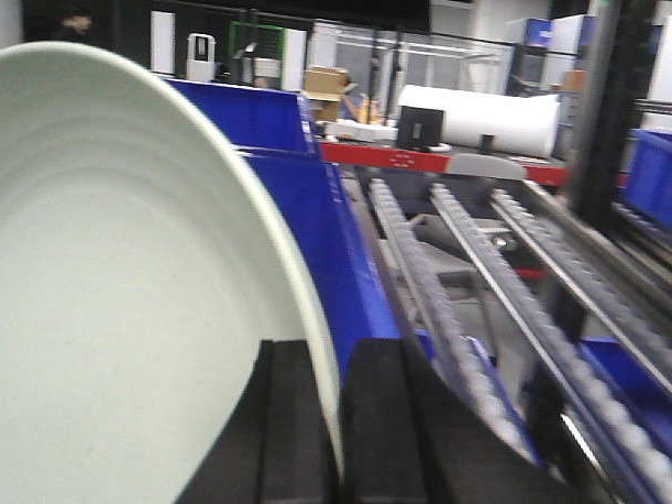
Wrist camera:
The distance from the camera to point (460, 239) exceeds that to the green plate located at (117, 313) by 87.9 centimeters.
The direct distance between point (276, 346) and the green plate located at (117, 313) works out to 8.9 centimeters.
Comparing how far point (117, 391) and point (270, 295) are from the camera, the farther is point (117, 391).
